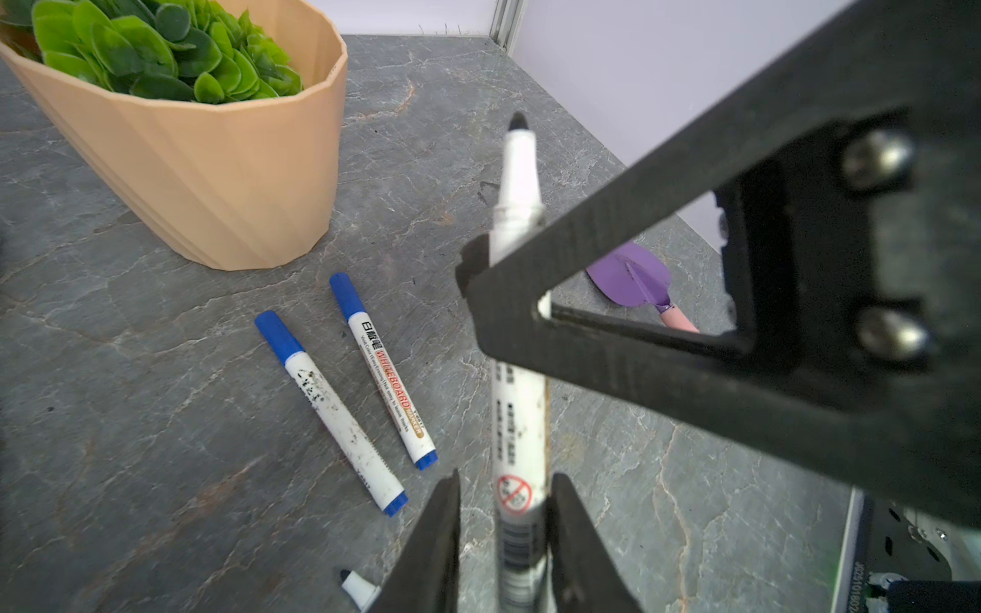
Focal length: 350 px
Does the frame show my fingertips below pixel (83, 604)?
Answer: No.
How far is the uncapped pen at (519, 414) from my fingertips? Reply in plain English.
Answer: Roughly 3.5 cm.
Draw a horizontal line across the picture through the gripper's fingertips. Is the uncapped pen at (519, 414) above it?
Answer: Yes.
